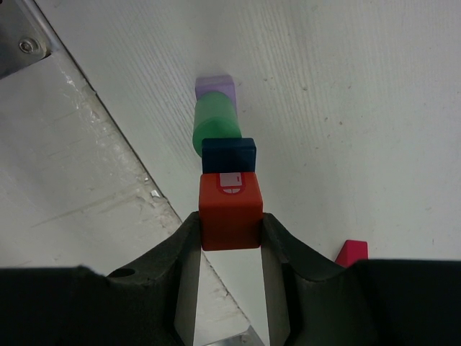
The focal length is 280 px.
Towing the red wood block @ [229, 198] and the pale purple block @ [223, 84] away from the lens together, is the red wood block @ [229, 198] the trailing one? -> yes
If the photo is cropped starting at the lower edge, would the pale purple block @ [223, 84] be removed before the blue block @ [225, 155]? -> no
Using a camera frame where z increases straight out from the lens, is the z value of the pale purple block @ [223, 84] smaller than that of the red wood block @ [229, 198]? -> no
